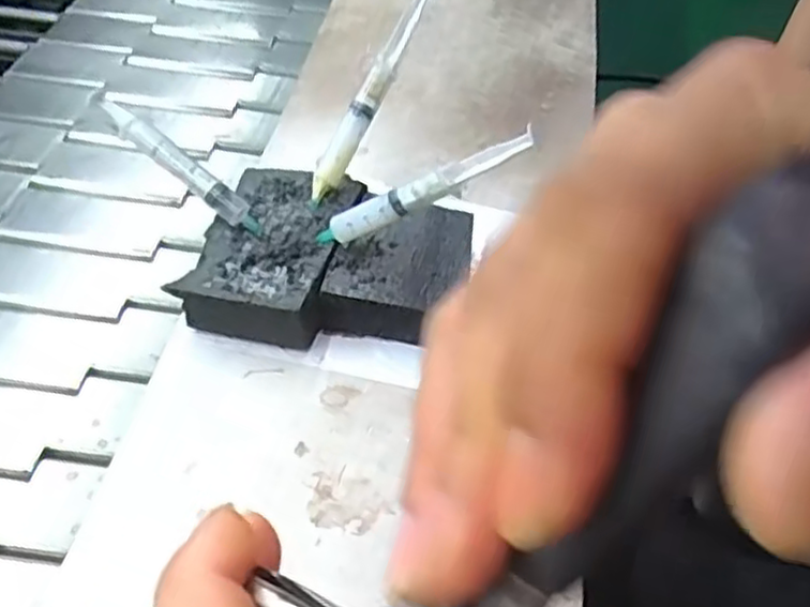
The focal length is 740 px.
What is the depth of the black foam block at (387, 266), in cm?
47.2
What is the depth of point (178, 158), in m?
0.444
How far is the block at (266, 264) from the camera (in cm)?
47.0
